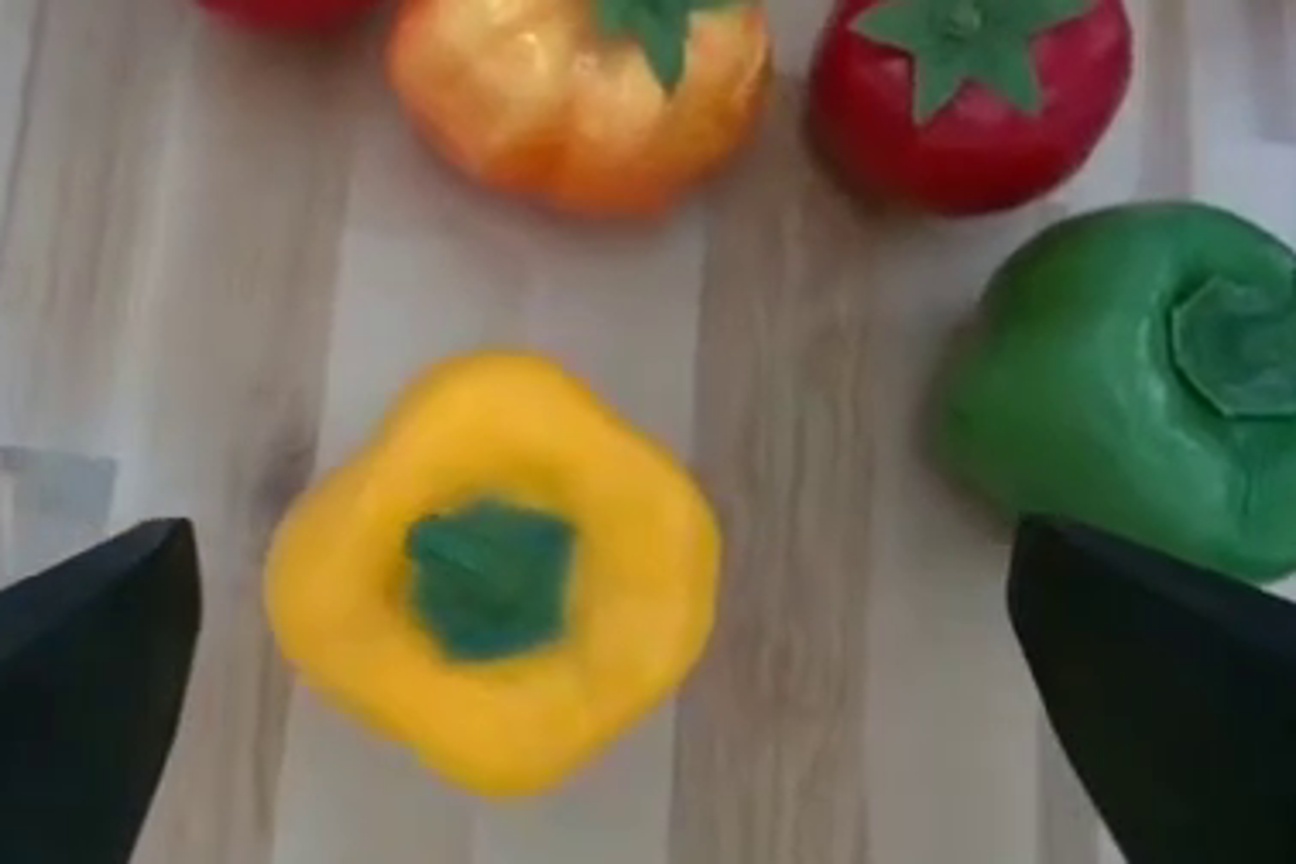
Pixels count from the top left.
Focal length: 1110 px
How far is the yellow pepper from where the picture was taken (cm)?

Roughly 17.7 centimetres.

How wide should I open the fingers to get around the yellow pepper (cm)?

6.7 centimetres wide.

